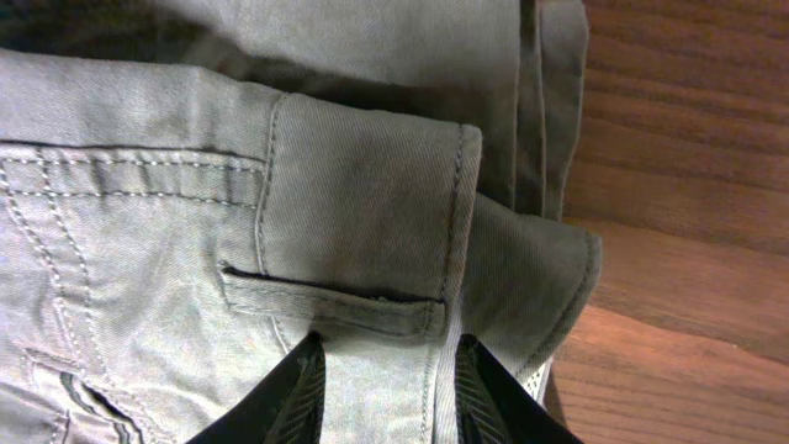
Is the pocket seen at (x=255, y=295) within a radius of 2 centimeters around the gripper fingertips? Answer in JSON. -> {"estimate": false}
